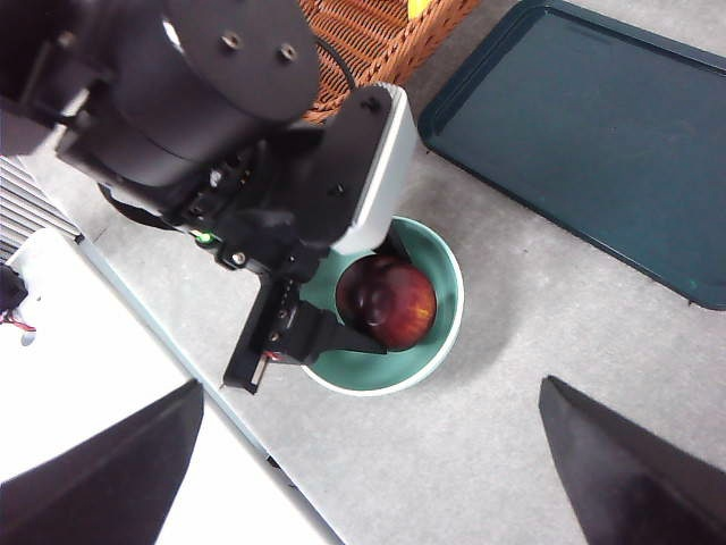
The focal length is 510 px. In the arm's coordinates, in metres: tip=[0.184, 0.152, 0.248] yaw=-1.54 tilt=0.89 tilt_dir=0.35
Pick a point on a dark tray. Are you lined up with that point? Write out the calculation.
Dark tray: pixel (591, 116)
Where the gripper would land, going straight down: (501, 475)
Gap right in the image: about 0.093 m
Gap up in the image: about 0.243 m
Image right, in the arm's axes = (cos(yaw), sin(yaw)) = (cos(-1.54), sin(-1.54)) = (0.031, -1.000)
Image up, in the arm's axes = (-sin(yaw), cos(yaw)) = (1.000, 0.031)
Move = gap right * image right + gap up * image up = 0.093 * (0.031, -1.000) + 0.243 * (1.000, 0.031) = (0.246, -0.085) m
Target = tip + move = (0.184, 0.152) + (0.246, -0.085) = (0.430, 0.067) m
Distance to move = sqrt(0.246^2 + (-0.085)^2) = 0.260 m
Lined up (within 0.02 m)? 0.260 >= 0.02, so no
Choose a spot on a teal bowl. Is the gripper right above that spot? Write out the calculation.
Teal bowl: pixel (354, 374)
Where the gripper would land, going straight down: (501, 475)
Gap right in the image: about -0.080 m
Gap up in the image: about 0.057 m
Image right, in the arm's axes = (cos(yaw), sin(yaw)) = (cos(-1.54), sin(-1.54)) = (0.031, -1.000)
Image up, in the arm's axes = (-sin(yaw), cos(yaw)) = (1.000, 0.031)
Move = gap right * image right + gap up * image up = -0.080 * (0.031, -1.000) + 0.057 * (1.000, 0.031) = (0.055, 0.082) m
Target = tip + move = (0.184, 0.152) + (0.055, 0.082) = (0.239, 0.234) m
Distance to move = sqrt(0.055^2 + 0.082^2) = 0.099 m
Lined up (within 0.02 m)? 0.099 >= 0.02, so no
